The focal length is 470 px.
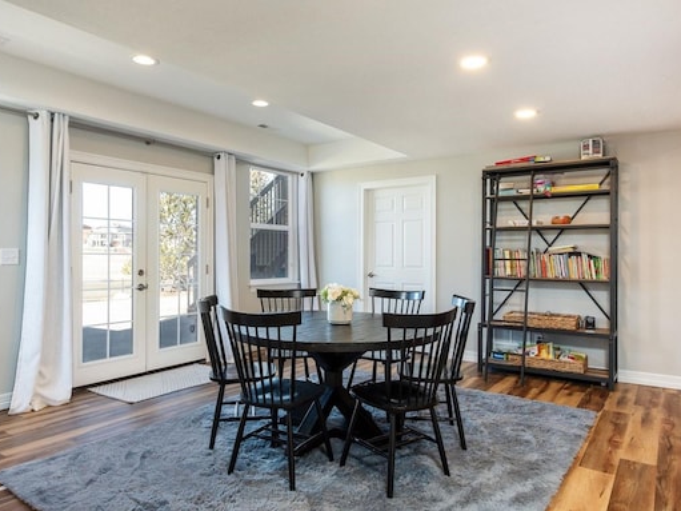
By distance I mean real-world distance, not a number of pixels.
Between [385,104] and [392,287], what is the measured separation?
9.09 feet

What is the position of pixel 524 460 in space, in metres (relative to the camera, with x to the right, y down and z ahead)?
(1.05, 1.18, 2.66)

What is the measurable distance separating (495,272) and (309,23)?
3.37 metres

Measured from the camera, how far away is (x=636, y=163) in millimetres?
4381

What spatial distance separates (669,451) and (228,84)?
12.0 ft

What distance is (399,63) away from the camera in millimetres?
2859

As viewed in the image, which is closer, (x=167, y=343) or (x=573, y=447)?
(x=573, y=447)

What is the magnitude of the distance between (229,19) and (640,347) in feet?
14.5

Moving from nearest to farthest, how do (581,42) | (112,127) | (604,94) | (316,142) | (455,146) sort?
(581,42) < (604,94) < (112,127) < (455,146) < (316,142)

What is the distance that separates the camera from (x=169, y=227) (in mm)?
4872

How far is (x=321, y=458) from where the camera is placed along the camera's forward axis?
2.70 meters

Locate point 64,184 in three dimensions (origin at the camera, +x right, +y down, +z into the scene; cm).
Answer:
(-225, -57, 384)

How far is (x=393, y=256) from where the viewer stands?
19.3 feet

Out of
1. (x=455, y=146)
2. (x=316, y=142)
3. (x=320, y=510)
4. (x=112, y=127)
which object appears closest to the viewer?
(x=320, y=510)

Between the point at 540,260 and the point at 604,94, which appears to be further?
the point at 540,260

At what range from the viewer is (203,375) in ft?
15.1

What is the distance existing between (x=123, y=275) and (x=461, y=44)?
3588 millimetres

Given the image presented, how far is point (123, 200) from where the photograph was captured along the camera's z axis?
4.48 metres

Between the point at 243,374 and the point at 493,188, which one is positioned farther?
the point at 493,188

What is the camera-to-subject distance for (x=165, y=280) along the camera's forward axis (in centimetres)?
484

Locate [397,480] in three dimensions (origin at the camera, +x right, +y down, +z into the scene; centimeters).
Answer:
(30, 117, 241)

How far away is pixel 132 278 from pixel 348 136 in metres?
3.00

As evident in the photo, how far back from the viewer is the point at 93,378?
13.9 feet
